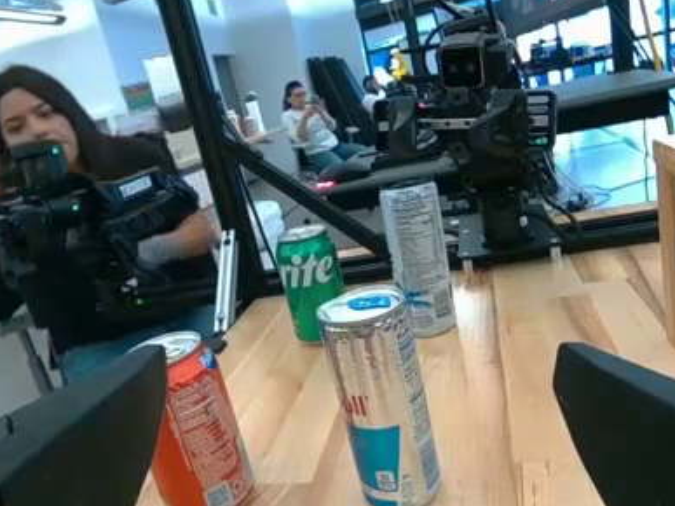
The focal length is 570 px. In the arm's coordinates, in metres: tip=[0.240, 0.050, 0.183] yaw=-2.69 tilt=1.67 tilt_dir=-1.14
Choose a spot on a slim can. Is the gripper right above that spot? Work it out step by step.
Slim can: pixel (363, 318)
Spot straight below the gripper: below the image
Offset right in the image ≈ 0.002 m
Offset up in the image ≈ 0.197 m
Image right, in the arm's axes = (cos(yaw), sin(yaw)) = (cos(-2.69), sin(-2.69)) = (-0.900, -0.436)
Image up, in the arm's axes = (-sin(yaw), cos(yaw)) = (0.436, -0.900)
Move = offset right * image right + offset up * image up = 0.002 * (-0.900, -0.436) + 0.197 * (0.436, -0.900) = (0.084, -0.178) m
Goal = tip + move = (0.240, 0.050) + (0.084, -0.178) = (0.324, -0.128) m
Distance to move = sqrt(0.084^2 + (-0.178)^2) = 0.197 m
Lined up (within 0.02 m)? 0.197 >= 0.02, so no
